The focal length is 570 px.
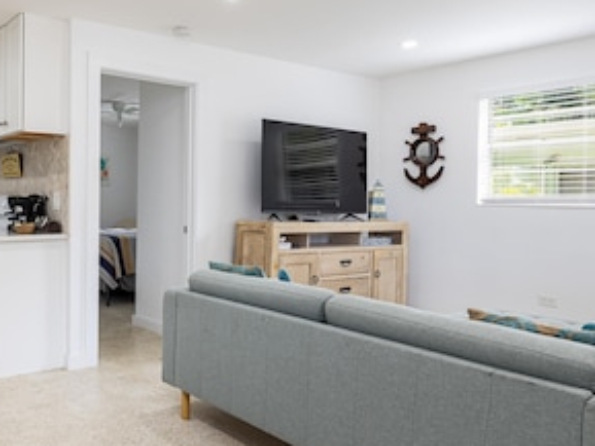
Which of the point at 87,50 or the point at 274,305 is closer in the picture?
the point at 274,305

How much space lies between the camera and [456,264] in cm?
546

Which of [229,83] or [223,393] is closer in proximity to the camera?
[223,393]

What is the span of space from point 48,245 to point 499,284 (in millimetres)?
3645

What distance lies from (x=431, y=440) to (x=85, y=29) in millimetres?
3187

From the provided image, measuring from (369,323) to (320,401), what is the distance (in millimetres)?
375

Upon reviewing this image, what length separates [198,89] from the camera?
4383mm

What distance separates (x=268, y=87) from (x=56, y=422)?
3260 mm

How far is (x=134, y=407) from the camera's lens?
305cm

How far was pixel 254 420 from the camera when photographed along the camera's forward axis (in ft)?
8.33

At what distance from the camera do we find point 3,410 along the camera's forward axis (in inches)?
112

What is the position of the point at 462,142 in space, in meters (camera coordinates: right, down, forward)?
(1.35, -0.70, 5.42)

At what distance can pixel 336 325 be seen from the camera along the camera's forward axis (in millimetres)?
2284

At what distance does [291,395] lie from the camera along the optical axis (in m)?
2.38

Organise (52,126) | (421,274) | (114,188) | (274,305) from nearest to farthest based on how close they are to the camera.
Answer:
(274,305), (52,126), (421,274), (114,188)

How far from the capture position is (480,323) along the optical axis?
1.98m

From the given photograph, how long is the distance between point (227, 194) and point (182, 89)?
95 cm

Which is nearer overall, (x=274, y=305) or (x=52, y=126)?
(x=274, y=305)

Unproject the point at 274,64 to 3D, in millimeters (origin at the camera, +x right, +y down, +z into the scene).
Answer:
(-227, -1370, 5011)

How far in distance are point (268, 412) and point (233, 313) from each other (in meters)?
0.45

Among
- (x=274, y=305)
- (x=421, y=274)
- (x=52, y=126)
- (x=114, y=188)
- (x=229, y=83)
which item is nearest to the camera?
(x=274, y=305)

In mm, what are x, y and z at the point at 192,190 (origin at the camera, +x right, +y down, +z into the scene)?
(-836, -259, 4413)

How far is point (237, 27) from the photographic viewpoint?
4029 millimetres
